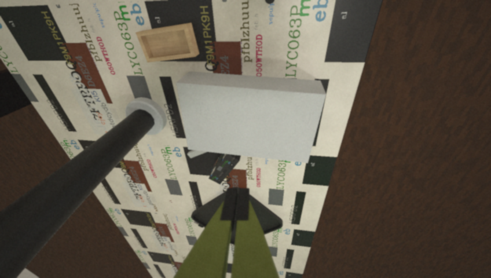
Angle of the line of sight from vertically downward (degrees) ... 36°
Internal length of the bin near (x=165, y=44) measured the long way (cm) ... 8.3 cm
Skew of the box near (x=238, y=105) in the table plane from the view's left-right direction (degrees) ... 1°
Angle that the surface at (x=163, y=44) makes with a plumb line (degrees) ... 90°
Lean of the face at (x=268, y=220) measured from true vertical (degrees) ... 89°
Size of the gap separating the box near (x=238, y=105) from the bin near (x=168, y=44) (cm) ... 3.0 cm
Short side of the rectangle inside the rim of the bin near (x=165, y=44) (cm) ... 3.8 cm
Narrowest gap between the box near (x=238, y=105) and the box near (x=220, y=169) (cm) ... 0.5 cm
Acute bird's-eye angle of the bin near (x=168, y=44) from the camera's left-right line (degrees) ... 8°
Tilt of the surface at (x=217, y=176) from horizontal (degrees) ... 0°
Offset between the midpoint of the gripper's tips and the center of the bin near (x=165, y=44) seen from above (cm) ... 18.2 cm
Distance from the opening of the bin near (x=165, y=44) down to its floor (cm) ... 1.5 cm
